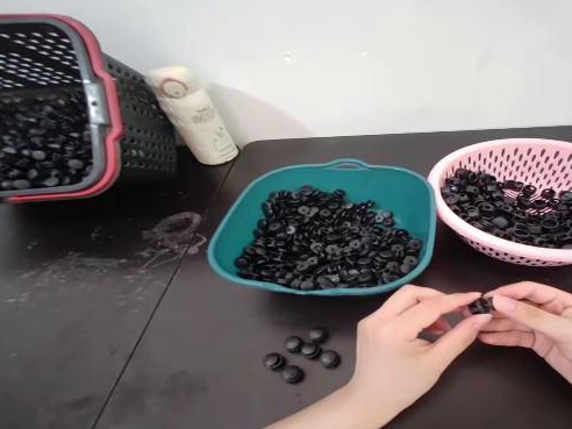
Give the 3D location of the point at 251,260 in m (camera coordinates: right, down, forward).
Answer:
(-0.032, 0.062, 0.395)

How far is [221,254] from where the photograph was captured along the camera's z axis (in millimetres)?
374

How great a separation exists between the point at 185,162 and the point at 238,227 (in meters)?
0.28

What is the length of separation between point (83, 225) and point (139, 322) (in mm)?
244

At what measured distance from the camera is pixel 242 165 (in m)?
0.64

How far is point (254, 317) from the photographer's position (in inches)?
15.55

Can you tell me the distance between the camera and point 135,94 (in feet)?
1.74

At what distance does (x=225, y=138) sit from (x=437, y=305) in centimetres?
47.9

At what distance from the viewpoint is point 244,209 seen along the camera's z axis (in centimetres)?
42.4

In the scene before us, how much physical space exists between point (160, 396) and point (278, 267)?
0.579ft

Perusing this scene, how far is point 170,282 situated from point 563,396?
0.42 metres

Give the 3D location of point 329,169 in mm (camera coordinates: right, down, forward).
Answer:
(52, -72, 438)

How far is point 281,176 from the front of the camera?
0.46m

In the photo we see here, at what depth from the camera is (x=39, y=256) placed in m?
0.56

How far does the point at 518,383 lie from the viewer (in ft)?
0.93

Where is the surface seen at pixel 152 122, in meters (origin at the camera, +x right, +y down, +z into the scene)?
(-0.175, -0.167, 0.563)

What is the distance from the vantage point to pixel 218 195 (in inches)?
22.85
